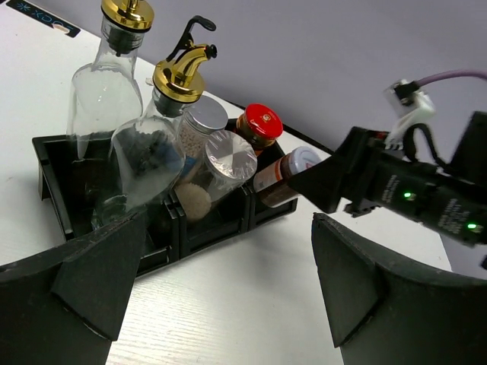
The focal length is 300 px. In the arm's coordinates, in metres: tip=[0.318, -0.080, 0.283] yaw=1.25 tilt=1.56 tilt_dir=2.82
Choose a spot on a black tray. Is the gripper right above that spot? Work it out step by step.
Black tray: at (171, 239)
Where the gripper would land: (112, 329)
Gap right in the image ~ 0.033 m
Gap up in the image ~ 0.094 m
Image right, in the arm's axes = (cos(yaw), sin(yaw)) = (cos(1.25), sin(1.25)) = (0.315, 0.949)
Image up, in the arm's axes = (-sin(yaw), cos(yaw)) = (-0.949, 0.315)
Move = gap right * image right + gap up * image up = 0.033 * (0.315, 0.949) + 0.094 * (-0.949, 0.315) = (-0.079, 0.061) m
Target = tip + move = (0.318, -0.080) + (-0.079, 0.061) = (0.239, -0.019) m
Distance to move = sqrt((-0.079)**2 + 0.061**2) = 0.100 m
Lined up (within 0.02 m)? 0.100 >= 0.02, so no
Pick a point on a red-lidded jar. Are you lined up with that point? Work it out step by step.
Red-lidded jar: at (259, 125)
Where the gripper would land: (112, 329)
Gap right in the image ~ 0.108 m
Gap up in the image ~ 0.257 m
Image right, in the arm's axes = (cos(yaw), sin(yaw)) = (cos(1.25), sin(1.25)) = (0.315, 0.949)
Image up, in the arm's axes = (-sin(yaw), cos(yaw)) = (-0.949, 0.315)
Move = gap right * image right + gap up * image up = 0.108 * (0.315, 0.949) + 0.257 * (-0.949, 0.315) = (-0.210, 0.183) m
Target = tip + move = (0.318, -0.080) + (-0.210, 0.183) = (0.108, 0.103) m
Distance to move = sqrt((-0.210)**2 + 0.183**2) = 0.279 m
Lined up (within 0.02 m)? 0.279 >= 0.02, so no
